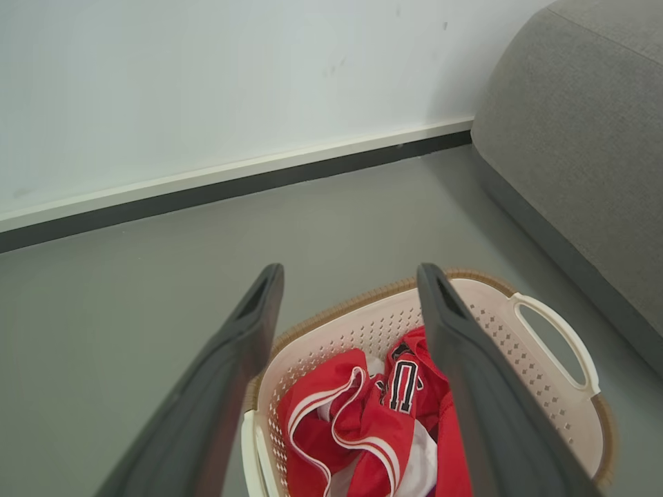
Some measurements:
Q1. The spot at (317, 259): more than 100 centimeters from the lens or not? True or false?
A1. false

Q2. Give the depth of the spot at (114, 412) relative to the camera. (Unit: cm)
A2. The camera is separated from the spot at (114, 412) by 40.4 centimeters.

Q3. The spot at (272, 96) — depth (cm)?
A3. From where the picture was taken, the spot at (272, 96) is about 54.1 centimeters away.

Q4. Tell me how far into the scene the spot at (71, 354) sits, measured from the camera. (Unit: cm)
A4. The depth of the spot at (71, 354) is 45.1 centimeters.

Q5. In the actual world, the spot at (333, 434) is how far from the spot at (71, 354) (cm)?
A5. The estimated distance from the spot at (71, 354) to the spot at (333, 434) is 38.1 centimeters.

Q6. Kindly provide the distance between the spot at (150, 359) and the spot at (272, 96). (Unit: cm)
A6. The segment joining the spot at (150, 359) and the spot at (272, 96) has a length of 42.6 centimeters.

